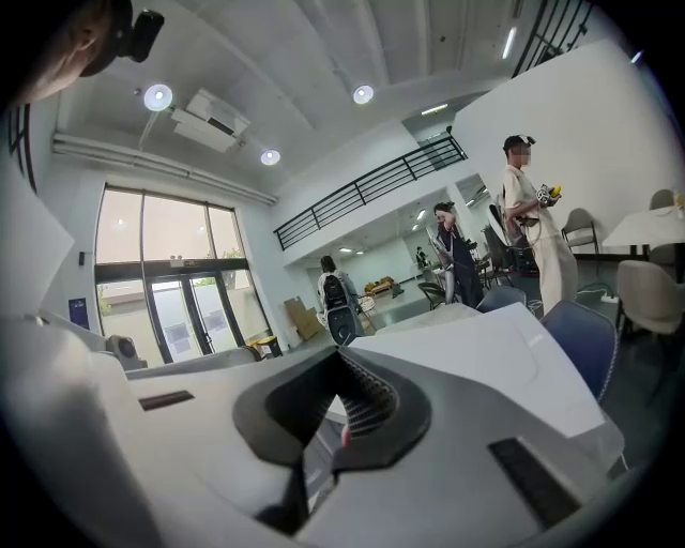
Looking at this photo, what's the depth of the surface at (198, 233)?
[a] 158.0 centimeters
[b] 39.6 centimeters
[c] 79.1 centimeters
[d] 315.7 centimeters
[d]
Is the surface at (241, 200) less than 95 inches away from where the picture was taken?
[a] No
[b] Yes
[a]
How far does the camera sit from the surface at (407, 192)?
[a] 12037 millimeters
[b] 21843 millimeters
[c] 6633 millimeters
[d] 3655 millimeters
[d]
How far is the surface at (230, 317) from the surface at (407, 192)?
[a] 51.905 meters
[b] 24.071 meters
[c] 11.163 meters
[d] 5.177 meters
[d]
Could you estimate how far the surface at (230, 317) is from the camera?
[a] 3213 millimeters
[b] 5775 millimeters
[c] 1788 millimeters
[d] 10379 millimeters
[a]
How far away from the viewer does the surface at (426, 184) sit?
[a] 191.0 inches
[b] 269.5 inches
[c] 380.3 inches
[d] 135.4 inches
[d]
